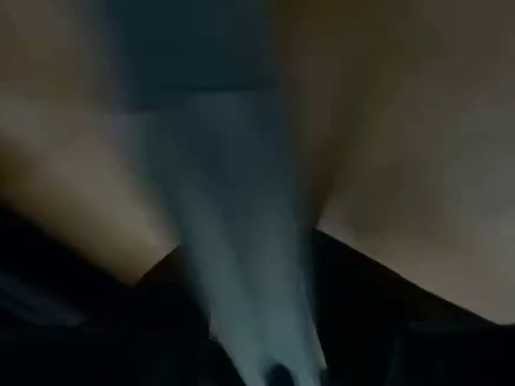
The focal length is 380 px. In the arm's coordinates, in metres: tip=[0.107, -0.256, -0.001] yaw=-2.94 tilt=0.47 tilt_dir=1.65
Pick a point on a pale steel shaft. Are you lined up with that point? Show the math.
Pale steel shaft: pixel (229, 186)
Where the gripper would land: (255, 217)
Gap right in the picture ~ -0.008 m
Gap up in the picture ~ 0.017 m
Picture right, in the arm's axes = (cos(yaw), sin(yaw)) = (cos(-2.94), sin(-2.94)) = (-0.980, -0.200)
Picture up, in the arm's axes = (-sin(yaw), cos(yaw)) = (0.200, -0.980)
Move = gap right * picture right + gap up * picture up = -0.008 * (-0.980, -0.200) + 0.017 * (0.200, -0.980) = (0.011, -0.015) m
New position = tip + move = (0.107, -0.256) + (0.011, -0.015) = (0.118, -0.271) m
Length of the move = sqrt(0.011**2 + (-0.015)**2) = 0.019 m
Lined up (within 0.02 m)? 0.019 < 0.02, so yes
